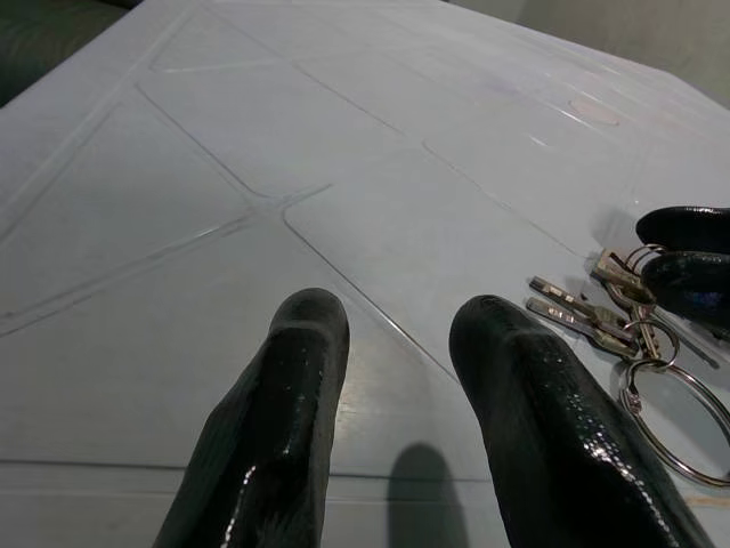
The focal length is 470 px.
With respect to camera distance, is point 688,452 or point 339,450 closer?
point 339,450

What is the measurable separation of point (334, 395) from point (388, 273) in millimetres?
69

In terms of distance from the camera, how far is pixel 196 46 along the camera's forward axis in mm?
267

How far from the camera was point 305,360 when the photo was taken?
0.253 feet

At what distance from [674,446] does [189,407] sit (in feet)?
0.43

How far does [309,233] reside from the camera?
160 millimetres

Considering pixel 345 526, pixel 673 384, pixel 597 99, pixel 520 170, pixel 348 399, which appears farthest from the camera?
pixel 597 99

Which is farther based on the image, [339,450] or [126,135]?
[126,135]

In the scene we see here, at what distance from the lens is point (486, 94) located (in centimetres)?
36.8

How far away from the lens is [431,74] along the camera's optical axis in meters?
0.36

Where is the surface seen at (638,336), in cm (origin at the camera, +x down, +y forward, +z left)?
(2.2, 16.5, -9.5)

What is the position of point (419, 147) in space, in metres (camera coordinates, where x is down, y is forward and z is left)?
(-0.066, 0.244, -0.025)

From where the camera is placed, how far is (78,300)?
112 mm

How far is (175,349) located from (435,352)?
7.0 centimetres

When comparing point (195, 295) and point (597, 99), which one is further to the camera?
point (597, 99)

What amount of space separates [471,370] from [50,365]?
0.295ft

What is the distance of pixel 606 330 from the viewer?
0.16 m

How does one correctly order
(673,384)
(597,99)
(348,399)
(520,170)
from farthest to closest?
(597,99) → (520,170) → (673,384) → (348,399)

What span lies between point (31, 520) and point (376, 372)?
0.07 metres

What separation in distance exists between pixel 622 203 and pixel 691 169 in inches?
6.46

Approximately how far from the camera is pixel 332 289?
142 millimetres

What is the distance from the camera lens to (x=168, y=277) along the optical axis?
127 millimetres

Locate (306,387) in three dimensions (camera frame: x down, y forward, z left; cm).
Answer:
(1.7, 7.0, 1.0)
